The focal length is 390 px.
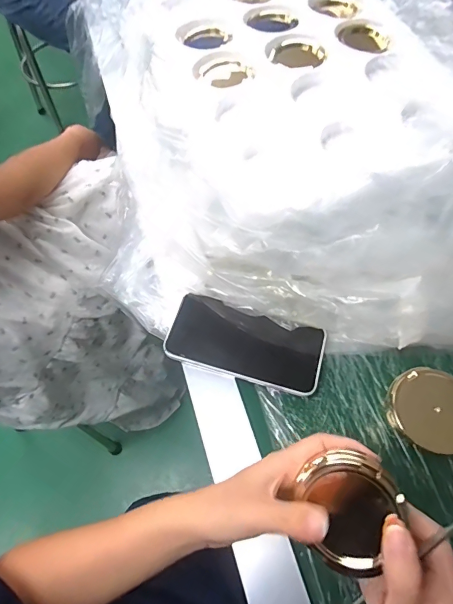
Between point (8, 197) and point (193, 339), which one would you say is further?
point (8, 197)

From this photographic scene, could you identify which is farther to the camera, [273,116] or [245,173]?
[273,116]

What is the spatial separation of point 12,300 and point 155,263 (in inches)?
10.21

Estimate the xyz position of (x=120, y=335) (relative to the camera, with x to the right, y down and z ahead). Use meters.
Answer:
(-0.206, 0.066, 0.766)

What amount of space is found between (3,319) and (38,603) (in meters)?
0.39

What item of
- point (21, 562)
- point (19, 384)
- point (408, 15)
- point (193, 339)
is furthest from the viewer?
point (19, 384)

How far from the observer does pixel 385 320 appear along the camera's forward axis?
1.278 feet

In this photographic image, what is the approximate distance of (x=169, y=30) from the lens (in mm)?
555

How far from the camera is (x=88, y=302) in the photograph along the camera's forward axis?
25.63 inches

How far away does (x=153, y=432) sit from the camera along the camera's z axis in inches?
44.38

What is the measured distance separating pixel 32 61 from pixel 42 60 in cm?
17.5

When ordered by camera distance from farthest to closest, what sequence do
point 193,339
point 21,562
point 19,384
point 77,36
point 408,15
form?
point 77,36, point 19,384, point 408,15, point 193,339, point 21,562

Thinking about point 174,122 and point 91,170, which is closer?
point 174,122

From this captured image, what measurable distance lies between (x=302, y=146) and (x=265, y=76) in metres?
0.13

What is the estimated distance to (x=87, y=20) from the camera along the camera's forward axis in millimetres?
735

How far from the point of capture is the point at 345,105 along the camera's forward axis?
46.6 centimetres

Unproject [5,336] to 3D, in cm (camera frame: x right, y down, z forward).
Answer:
(-32.5, 5.1, 57.7)

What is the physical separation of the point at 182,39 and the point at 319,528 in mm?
607

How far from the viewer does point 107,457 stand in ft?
3.54

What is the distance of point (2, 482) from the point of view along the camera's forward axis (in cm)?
106.2

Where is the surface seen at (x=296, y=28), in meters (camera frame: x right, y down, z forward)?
(0.096, -0.377, 0.542)

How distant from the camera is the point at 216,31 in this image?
553mm

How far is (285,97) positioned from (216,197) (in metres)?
0.20
